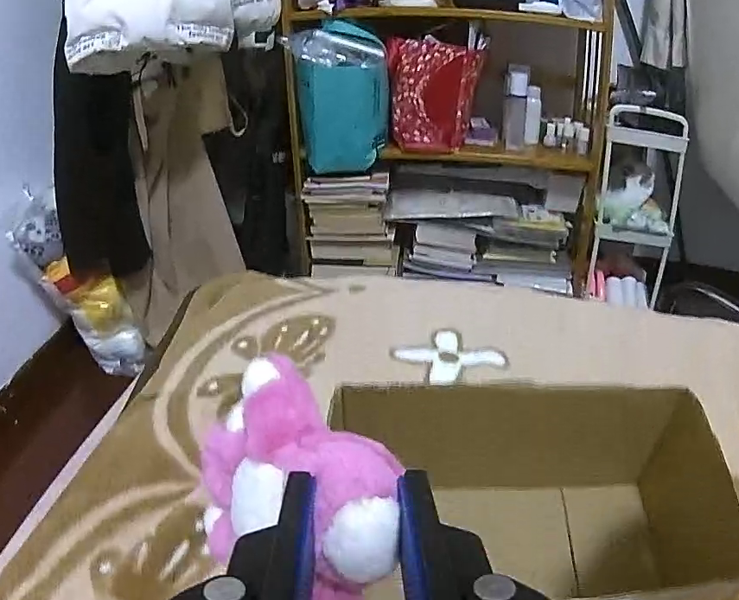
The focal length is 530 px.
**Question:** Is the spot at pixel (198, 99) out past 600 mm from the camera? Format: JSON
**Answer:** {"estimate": true}

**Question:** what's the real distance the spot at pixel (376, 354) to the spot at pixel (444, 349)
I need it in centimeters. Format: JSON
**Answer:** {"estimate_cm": 7.0}

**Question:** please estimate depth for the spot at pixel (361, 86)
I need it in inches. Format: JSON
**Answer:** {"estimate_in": 40.6}

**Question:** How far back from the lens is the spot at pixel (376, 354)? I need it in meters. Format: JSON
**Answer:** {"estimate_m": 0.536}

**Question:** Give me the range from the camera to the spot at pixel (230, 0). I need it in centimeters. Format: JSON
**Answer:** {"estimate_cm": 79.0}

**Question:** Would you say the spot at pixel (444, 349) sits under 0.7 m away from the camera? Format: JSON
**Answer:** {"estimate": true}

